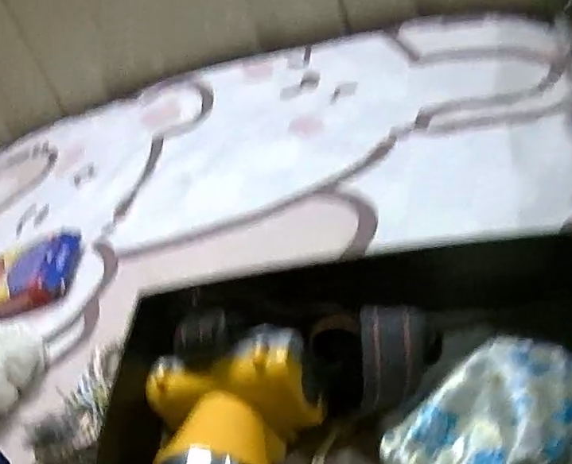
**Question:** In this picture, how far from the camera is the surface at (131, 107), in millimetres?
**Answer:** 611 millimetres.

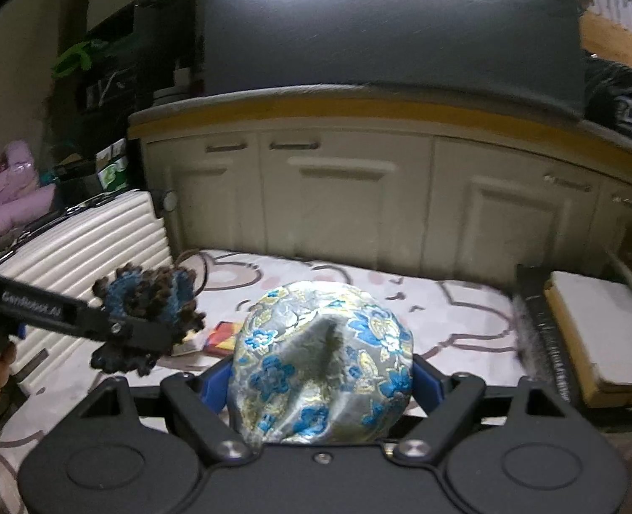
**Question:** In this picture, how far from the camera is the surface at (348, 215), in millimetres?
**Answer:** 622 millimetres.

